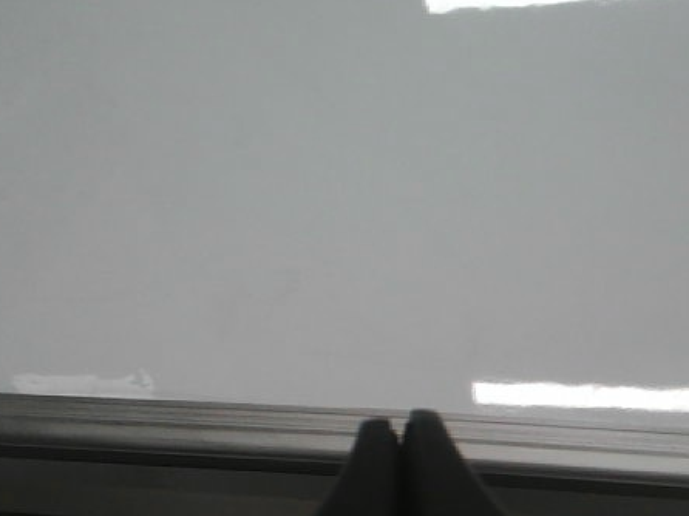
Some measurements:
The spot at column 666, row 478 sits 27 centimetres from the camera.
The spot at column 564, row 39 sits 31 centimetres from the camera.
The spot at column 3, row 198 sits 37 centimetres from the camera.
